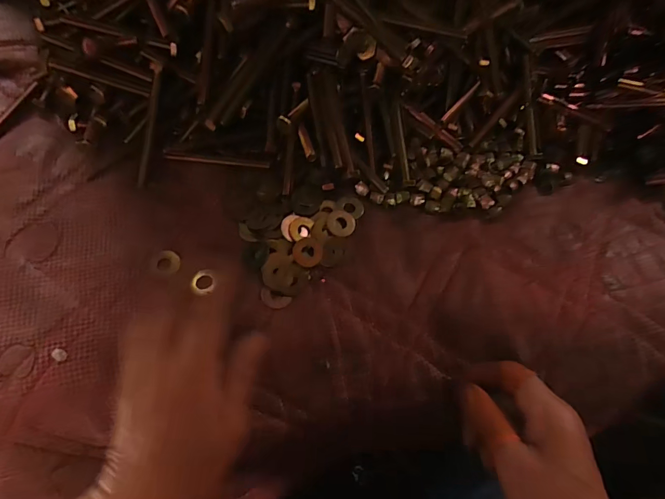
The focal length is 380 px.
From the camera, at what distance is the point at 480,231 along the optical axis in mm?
336

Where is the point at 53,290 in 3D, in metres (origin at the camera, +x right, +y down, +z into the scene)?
(-0.210, 0.031, 0.289)

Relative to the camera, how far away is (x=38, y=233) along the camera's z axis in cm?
30.6

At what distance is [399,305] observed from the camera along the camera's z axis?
0.303 metres

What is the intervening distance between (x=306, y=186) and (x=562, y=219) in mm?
232

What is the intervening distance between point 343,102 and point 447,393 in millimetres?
265

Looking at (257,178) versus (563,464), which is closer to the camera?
(563,464)

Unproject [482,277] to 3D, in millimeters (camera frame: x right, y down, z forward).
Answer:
(123, 23, 313)

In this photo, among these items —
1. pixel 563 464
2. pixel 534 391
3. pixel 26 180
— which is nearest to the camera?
pixel 563 464

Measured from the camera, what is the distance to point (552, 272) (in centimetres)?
32.0

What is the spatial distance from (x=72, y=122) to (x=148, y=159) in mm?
96

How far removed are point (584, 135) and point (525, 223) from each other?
0.449ft

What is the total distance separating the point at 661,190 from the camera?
358 mm

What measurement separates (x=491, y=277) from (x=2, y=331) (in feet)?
1.205

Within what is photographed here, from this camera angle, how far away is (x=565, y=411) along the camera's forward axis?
23.7 centimetres

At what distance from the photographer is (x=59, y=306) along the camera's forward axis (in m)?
0.283

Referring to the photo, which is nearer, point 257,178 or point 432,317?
point 432,317

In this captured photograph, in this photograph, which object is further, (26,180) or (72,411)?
(26,180)

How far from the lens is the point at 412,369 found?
29.6 cm

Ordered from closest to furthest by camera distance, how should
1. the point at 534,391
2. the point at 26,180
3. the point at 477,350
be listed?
1. the point at 534,391
2. the point at 477,350
3. the point at 26,180

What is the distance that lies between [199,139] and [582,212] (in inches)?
14.04

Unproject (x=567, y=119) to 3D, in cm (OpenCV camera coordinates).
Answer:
(24.0, -13.2, 39.2)

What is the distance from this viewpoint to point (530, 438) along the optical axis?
236 mm
